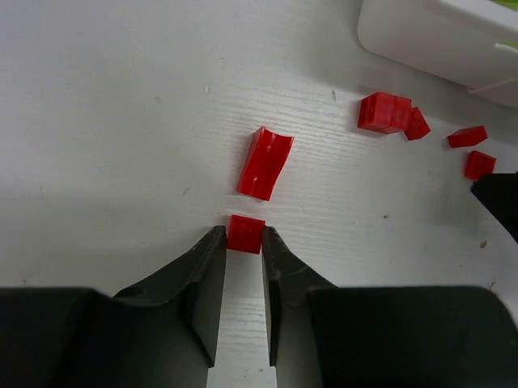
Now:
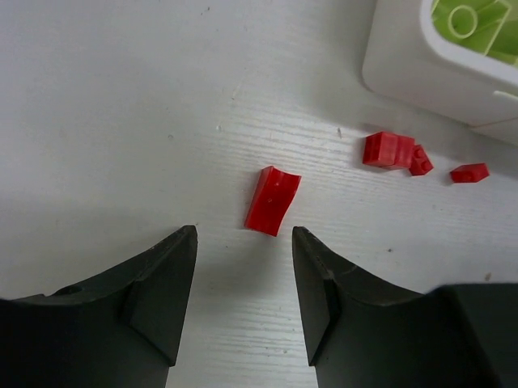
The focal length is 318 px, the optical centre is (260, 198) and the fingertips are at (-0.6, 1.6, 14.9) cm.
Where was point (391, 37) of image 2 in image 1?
out of view
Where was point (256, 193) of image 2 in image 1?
[248, 158]
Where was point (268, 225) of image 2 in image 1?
[260, 190]
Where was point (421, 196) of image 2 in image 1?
[417, 162]
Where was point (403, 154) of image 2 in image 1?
[399, 116]
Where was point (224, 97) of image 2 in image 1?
[213, 57]
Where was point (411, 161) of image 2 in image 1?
[407, 123]
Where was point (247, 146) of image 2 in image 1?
[238, 109]
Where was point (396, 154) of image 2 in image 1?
[392, 116]
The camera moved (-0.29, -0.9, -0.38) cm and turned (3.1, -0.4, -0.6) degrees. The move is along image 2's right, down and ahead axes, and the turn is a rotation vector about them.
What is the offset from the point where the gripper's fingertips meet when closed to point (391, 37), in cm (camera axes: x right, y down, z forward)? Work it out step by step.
Same point in image 1: out of view, so can't triangulate
Depth: about 13.8 cm
Right of the camera = (x - centre x) * depth / focal length = (391 - 260) * 13.8 / 318 = 5.7 cm
Down from the camera = (y - centre y) * depth / focal length = (37 - 198) * 13.8 / 318 = -7.0 cm
Offset = (right, down, depth) - fingertips = (5.7, -7.0, 13.8) - (-0.6, 1.6, 14.9) = (6.3, -8.6, -1.1) cm
Is that point where the fingertips would close? no
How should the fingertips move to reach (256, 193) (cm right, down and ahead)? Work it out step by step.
Same point in image 1: (248, 158)
Lens distortion: small
Corrected for the turn = (248, 158) rotated by (-3.1, 0.4, 0.6) degrees = (251, 175)
Parallax in y = 175 - 193 = -18 px
Pixels from centre = 175 - 198 = -23 px
Depth = (focal length * move down - pixels from centre * move ahead) / parallax = (318 * (-0.9) - (-23) * (-0.38)) / (-18) = (-286.2 - 8.74) / (-18) = -294.94 / (-18) = 16.4 cm
Right of the camera = (x - centre x) * depth / focal length = (256 - 260) * 16.4 / 318 = -0.2 cm
Down from the camera = (y - centre y) * depth / focal length = (193 - 198) * 16.4 / 318 = -0.3 cm
Offset = (right, down, depth) - fingertips = (-0.2, -0.3, 16.4) - (-0.6, 1.6, 14.9) = (0.4, -1.9, 1.5) cm
Is that point where the fingertips would close? no
